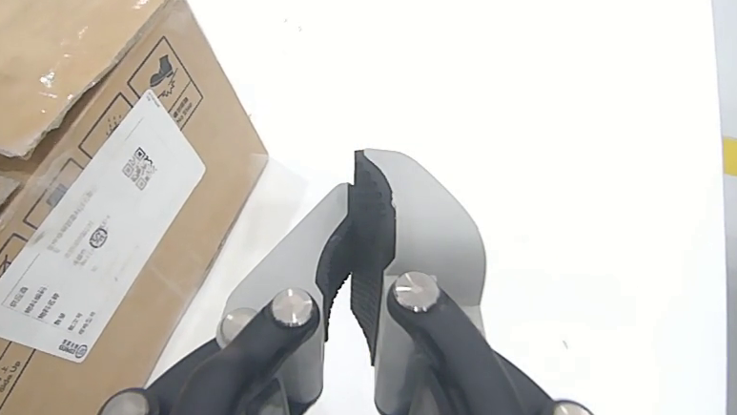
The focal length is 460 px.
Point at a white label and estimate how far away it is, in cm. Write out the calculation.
Pixel: (56, 297)
Opposite edges: (24, 343), (180, 131)
Apparent size = √((180 - 24)² + (343 - 131)²) = 263 px
Real size ≈ 12.4 cm
Distance from the camera = focal length × real size / apparent size = 460 × 12.4 / 263 = 21.7 cm
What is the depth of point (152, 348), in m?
0.277
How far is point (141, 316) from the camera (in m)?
0.261
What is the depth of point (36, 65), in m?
0.208
